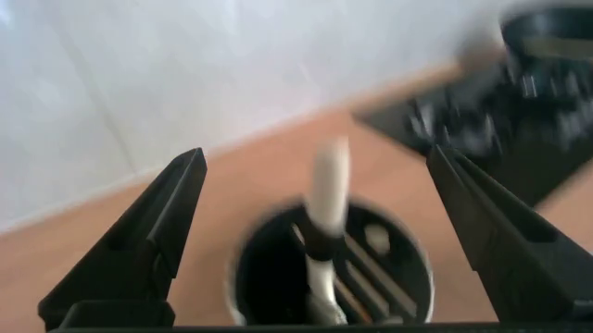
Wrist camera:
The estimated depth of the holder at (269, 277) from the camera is 208mm.
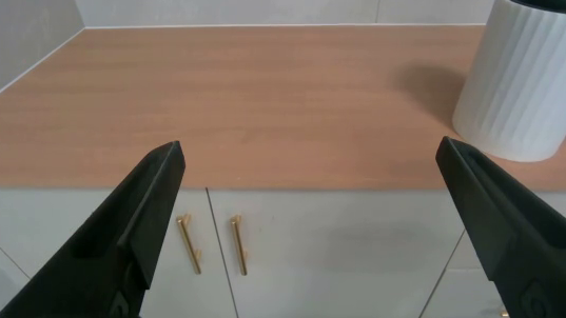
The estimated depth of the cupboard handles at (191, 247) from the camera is 550mm.
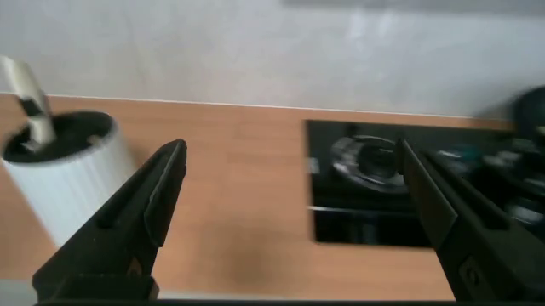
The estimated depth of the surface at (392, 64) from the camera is 775mm.
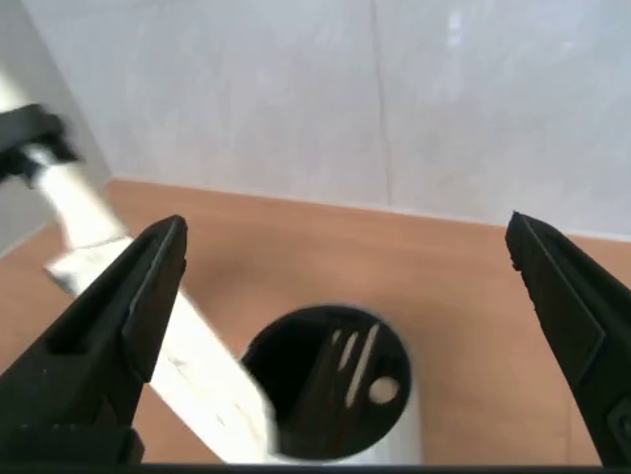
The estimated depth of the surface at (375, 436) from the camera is 302mm.
